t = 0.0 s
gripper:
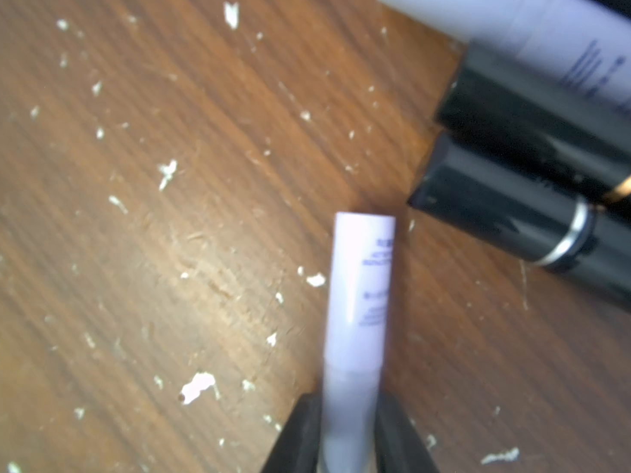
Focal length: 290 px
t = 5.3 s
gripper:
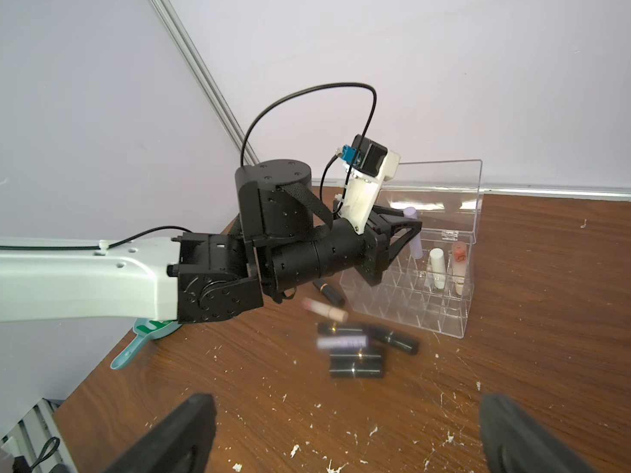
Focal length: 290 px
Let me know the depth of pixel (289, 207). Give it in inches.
10.9 inches.

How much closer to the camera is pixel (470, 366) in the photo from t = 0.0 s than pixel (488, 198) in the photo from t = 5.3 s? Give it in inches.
18.2 inches.

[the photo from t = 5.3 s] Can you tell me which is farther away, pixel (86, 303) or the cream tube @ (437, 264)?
The cream tube @ (437, 264).

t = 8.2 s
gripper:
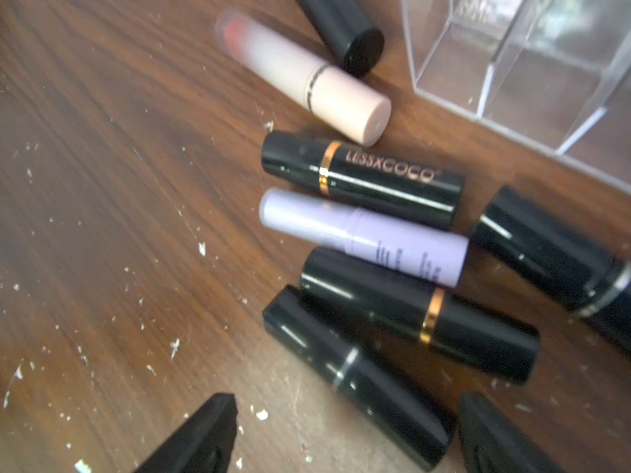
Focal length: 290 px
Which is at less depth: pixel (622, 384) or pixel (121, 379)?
Pixel (622, 384).

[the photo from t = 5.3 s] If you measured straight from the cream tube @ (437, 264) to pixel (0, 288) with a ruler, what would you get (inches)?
17.3 inches.

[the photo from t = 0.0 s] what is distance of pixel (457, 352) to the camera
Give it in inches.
3.7 inches.

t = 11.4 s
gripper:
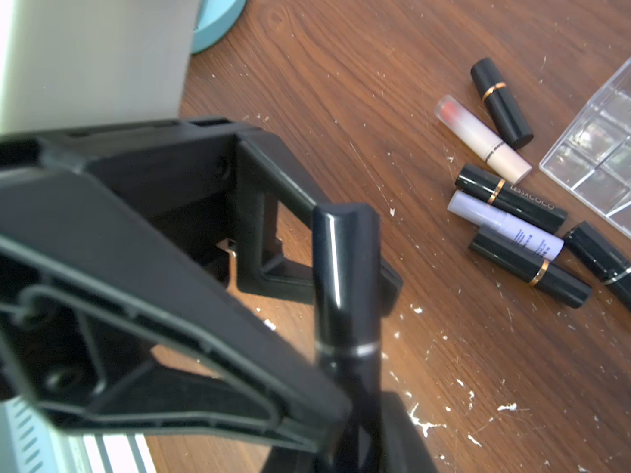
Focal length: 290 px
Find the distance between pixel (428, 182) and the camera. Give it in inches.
10.2 inches.

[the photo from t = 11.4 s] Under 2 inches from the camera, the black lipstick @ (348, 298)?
No.

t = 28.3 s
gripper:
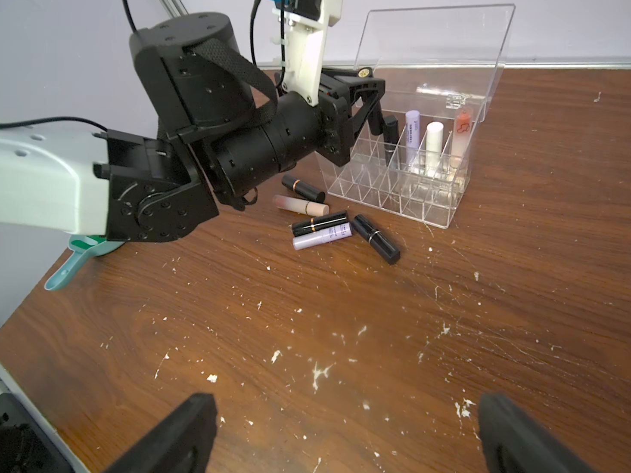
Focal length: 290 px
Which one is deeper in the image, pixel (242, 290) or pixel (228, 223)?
Pixel (228, 223).

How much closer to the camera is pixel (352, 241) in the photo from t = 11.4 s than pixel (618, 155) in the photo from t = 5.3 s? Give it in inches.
12.8 inches.

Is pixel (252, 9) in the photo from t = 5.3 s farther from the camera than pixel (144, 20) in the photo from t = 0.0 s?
Yes.

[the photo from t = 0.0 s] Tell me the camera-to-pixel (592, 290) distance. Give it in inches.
3.0 inches.

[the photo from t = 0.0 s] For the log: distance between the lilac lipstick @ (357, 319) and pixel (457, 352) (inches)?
1.6 inches.

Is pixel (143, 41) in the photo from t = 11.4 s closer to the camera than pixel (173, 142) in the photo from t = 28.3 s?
Yes.

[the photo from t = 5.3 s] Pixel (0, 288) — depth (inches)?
8.8 inches.

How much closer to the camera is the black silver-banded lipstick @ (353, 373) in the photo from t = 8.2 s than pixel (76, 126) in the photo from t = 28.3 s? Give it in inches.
4.9 inches.

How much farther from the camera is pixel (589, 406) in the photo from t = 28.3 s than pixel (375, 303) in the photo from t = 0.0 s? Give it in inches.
5.9 inches.

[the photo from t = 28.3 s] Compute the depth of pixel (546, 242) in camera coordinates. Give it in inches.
12.2 inches.

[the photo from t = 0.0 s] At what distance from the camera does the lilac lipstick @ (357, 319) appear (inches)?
3.3 inches.

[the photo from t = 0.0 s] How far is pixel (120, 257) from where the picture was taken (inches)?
4.2 inches.

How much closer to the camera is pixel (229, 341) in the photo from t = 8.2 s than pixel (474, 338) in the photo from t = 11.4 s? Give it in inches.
2.9 inches.

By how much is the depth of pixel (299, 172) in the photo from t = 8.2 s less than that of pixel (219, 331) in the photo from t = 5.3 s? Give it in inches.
18.2 inches.

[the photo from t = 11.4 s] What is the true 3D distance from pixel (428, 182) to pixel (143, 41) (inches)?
9.1 inches.

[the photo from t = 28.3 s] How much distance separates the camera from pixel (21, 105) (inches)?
21.6 inches.

